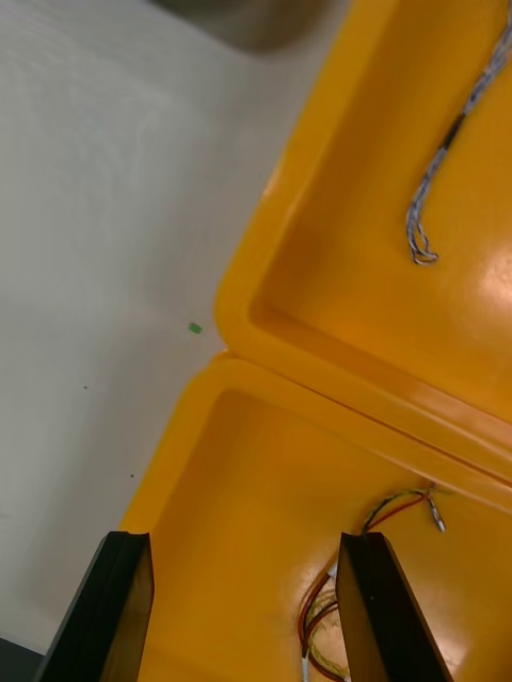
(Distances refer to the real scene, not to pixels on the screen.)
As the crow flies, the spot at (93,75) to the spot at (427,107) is 185 mm.
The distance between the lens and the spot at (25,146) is 241 mm.
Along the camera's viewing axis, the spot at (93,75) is 233 mm out.
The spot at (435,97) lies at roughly 226 mm from the camera.
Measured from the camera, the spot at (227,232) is 247 mm away.
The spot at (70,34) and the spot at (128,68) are 36 mm apart.
